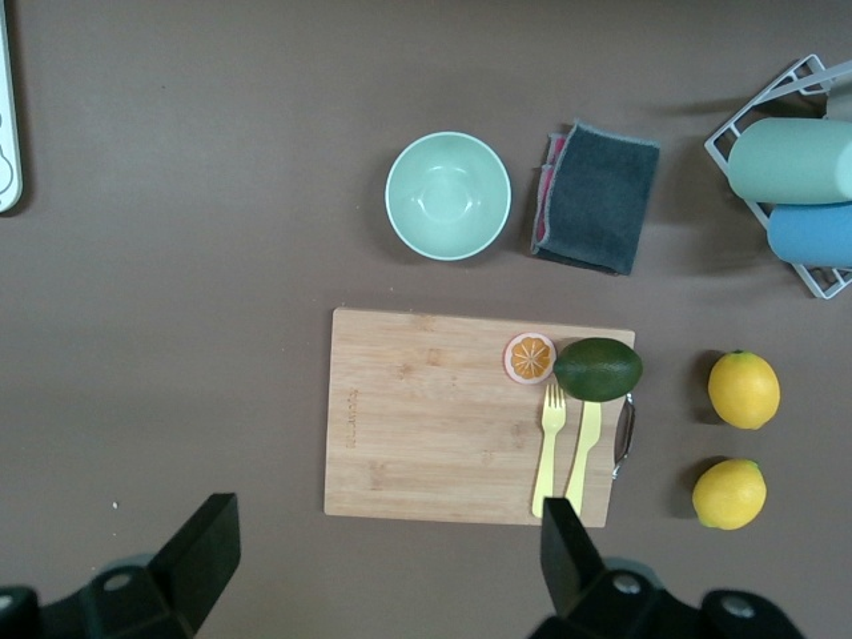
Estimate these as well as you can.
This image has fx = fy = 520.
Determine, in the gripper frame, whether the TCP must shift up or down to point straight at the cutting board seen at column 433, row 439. Down.
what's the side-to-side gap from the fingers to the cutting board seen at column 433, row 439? 1.9 cm right.
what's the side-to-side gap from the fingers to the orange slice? 12.4 cm right.
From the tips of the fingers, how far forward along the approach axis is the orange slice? 39.5 cm.
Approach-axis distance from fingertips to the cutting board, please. 40.2 cm.
